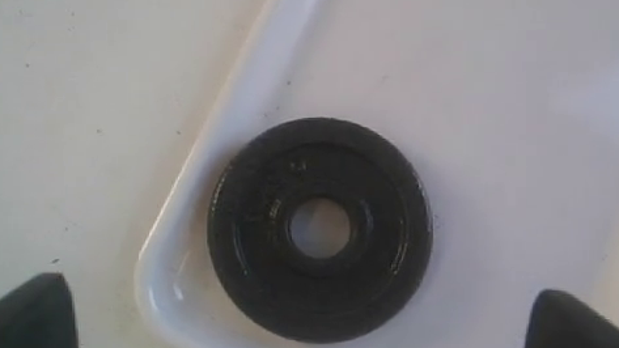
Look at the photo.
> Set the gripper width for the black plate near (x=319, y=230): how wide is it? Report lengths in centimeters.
9 centimeters
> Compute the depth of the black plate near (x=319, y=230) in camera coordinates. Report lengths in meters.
0.27 meters
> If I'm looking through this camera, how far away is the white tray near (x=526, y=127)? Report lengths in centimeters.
29 centimeters
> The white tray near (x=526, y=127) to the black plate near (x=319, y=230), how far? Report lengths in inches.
4 inches
